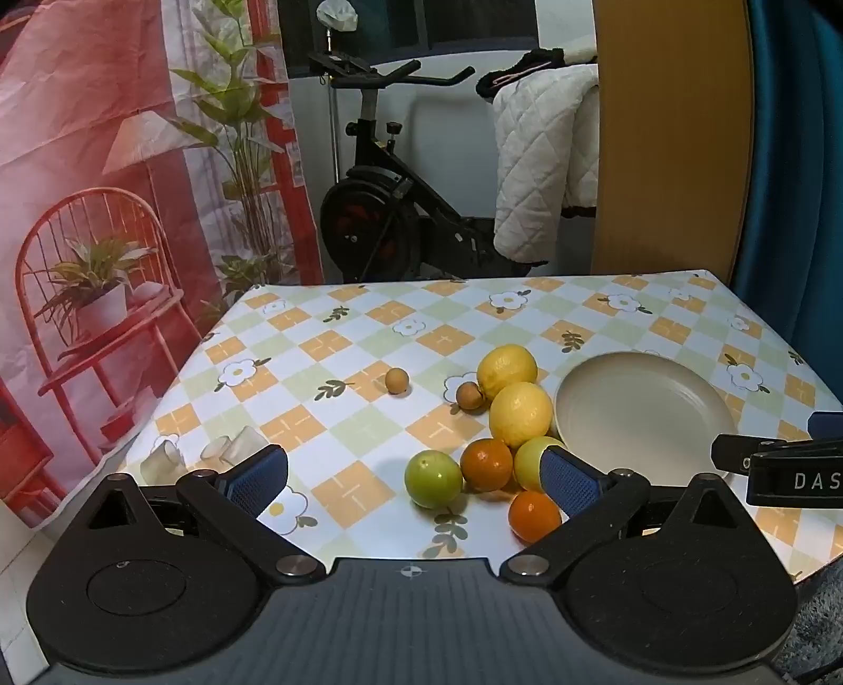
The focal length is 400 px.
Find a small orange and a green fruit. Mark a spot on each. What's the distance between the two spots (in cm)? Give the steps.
Small orange: pixel (487, 457), depth ~ 30.0 cm
Green fruit: pixel (431, 474), depth ~ 28.7 cm
Offset across the image ~ 4.5 cm
Depth offset = 30.0 - 28.7 = 1.3 cm
Distance = sqrt(offset across the image**2 + depth offset**2) = sqrt(4.5**2 + 1.3**2) = 4.7 cm
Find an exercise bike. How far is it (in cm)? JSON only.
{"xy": [375, 234], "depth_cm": 138.1}
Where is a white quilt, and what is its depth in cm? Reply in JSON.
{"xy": [548, 113], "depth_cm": 72.9}
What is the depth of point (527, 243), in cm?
91.8
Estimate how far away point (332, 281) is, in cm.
163.4
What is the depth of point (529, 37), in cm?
101.3
